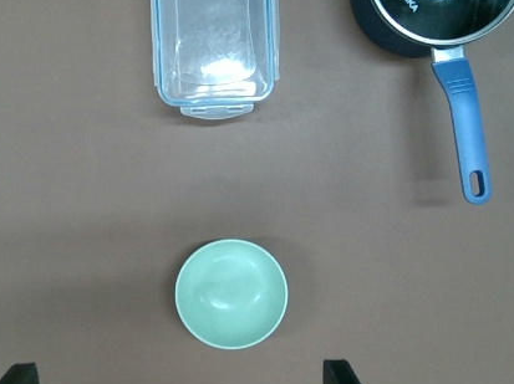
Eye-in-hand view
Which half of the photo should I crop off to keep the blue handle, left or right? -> left
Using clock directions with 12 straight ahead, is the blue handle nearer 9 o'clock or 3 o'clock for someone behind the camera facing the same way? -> 3 o'clock
